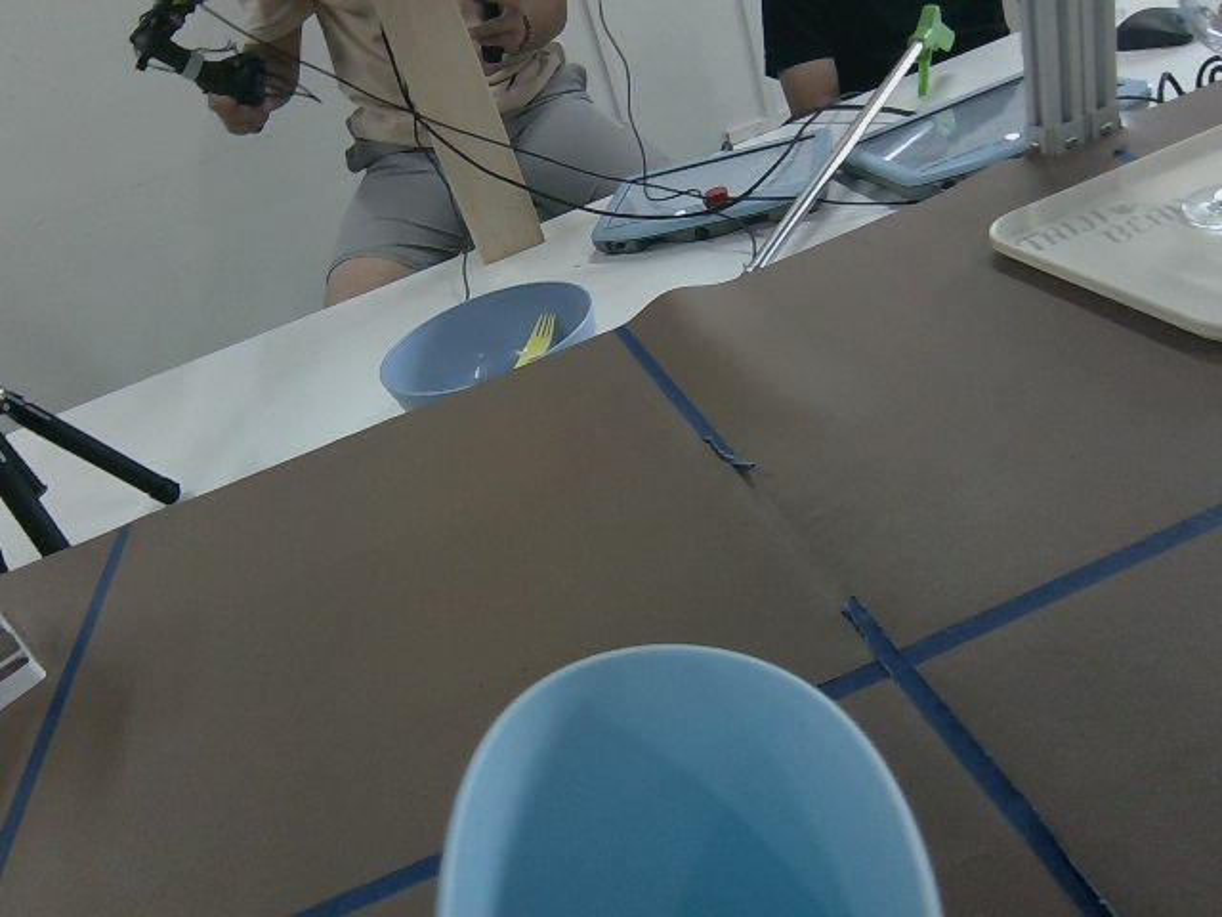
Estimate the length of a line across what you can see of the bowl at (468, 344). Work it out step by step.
Actual size: about 19.5 cm
Edge pixels: (380, 378), (588, 297)
Size in pixels = sqrt((588 - 380)^2 + (378 - 297)^2) = 223 px
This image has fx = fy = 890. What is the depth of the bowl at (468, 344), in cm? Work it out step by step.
Distance from the camera = focal length * actual size / size in pixels = 890 * 19.5 / 223 = 77.8 cm
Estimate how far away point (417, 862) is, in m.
0.34
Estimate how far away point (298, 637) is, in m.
0.48
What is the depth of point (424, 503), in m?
0.56
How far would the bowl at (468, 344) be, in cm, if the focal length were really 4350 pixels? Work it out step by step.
Distance from the camera = focal length * actual size / size in pixels = 4350 * 19.5 / 223 = 380.4 cm
